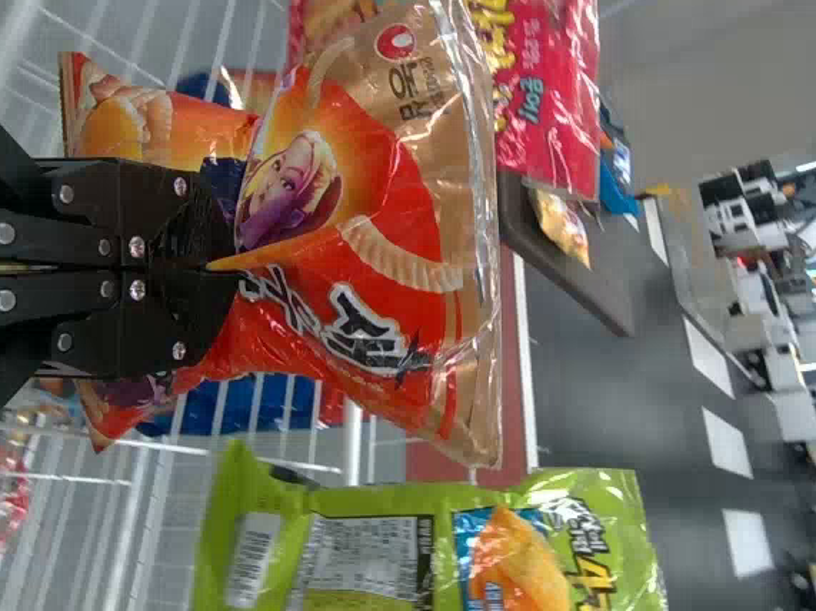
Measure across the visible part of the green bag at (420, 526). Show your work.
Physical size ≈ 21.7 cm
Opposite edges: (203, 526), (645, 526)
Size in pixels = 645 − 203 = 442 px
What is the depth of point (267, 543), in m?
0.258
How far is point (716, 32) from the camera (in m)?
1.735
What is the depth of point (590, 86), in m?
0.373
